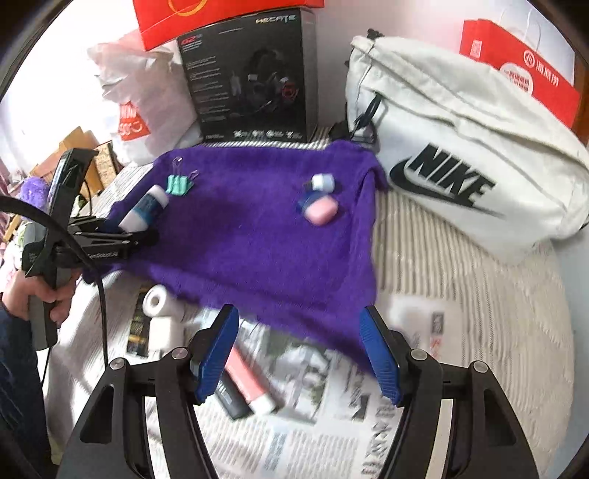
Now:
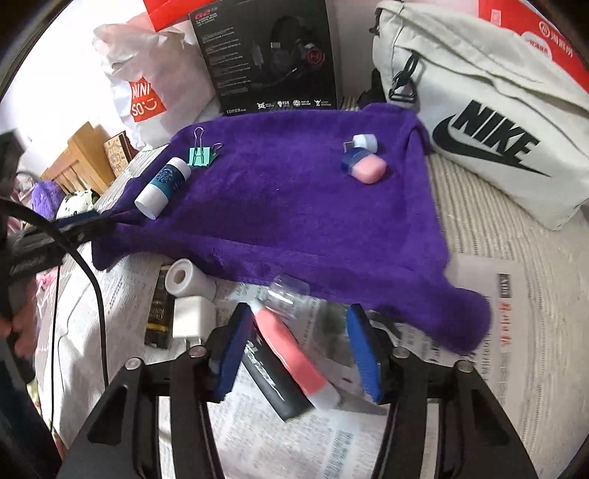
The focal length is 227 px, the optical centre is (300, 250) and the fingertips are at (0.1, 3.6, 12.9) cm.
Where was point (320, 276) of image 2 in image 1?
[265, 311]
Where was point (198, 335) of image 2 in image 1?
[168, 349]
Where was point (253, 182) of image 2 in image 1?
[222, 217]
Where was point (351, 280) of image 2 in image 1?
[289, 316]
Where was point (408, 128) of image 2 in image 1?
[365, 169]
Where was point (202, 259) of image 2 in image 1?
[173, 287]
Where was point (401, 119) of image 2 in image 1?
[360, 159]
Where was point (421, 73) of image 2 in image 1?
[382, 115]
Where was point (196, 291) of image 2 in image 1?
[168, 314]
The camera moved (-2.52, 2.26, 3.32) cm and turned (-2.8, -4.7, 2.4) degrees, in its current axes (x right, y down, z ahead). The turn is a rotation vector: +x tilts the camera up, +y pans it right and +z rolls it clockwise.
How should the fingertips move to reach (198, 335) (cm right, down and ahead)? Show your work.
Match in image 1: (168, 349)
Lens distortion: too large to triangulate
Depth by eye ≈ 12.8 cm
Right of the camera ≈ -6.5 cm
Down from the camera ≈ 5.5 cm
From the fingertips = (right, down, depth) − fingertips = (-6.5, 5.5, 12.8) − (0.1, 3.6, 12.9) = (-6.6, 1.9, -0.1) cm
Would closing now pinch that exact spot? no
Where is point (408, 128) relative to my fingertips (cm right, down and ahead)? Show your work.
Match in image 1: (365, 169)
Lens distortion: too large to triangulate
Depth by eye ≈ 19.4 cm
Right of the camera ≈ 11.4 cm
Down from the camera ≈ -12.8 cm
From the fingertips = (right, down, depth) − fingertips = (11.4, -12.8, 19.4) − (0.1, 3.6, 12.9) = (11.3, -16.4, 6.5) cm
Would closing now pinch that exact spot? no
